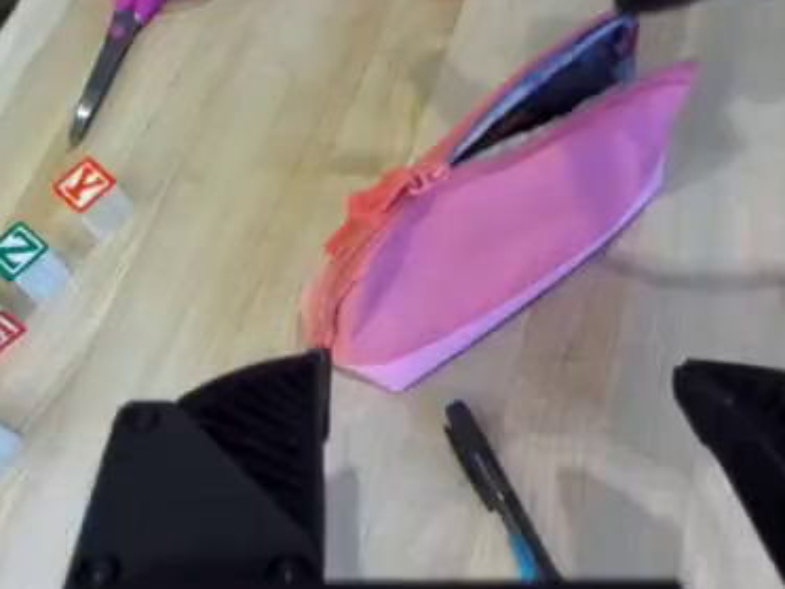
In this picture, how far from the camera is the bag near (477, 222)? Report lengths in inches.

14 in

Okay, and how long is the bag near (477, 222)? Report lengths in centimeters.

22 cm

